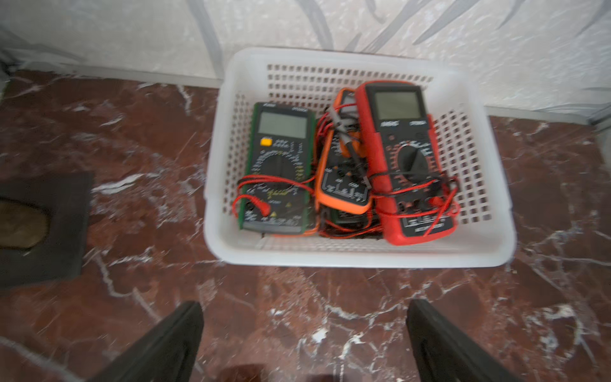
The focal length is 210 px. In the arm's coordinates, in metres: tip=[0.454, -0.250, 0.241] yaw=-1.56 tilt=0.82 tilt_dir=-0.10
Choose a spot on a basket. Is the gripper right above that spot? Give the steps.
Basket: pixel (360, 258)
Where the gripper would land: (287, 283)
Offset right in the picture ≈ 0.072 m
Offset up in the picture ≈ 0.027 m
Picture right, in the arm's axes = (cos(yaw), sin(yaw)) = (cos(-1.56), sin(-1.56)) = (0.011, -1.000)
Picture up, in the arm's axes = (-sin(yaw), cos(yaw)) = (1.000, 0.011)
Move = offset right * picture right + offset up * picture up = 0.072 * (0.011, -1.000) + 0.027 * (1.000, 0.011) = (0.028, -0.072) m
New position = tip + move = (0.454, -0.250) + (0.028, -0.072) = (0.482, -0.322) m
Length of the move = sqrt(0.028^2 + (-0.072)^2) = 0.077 m
Lined up (within 0.02 m)? 0.077 >= 0.02, so no
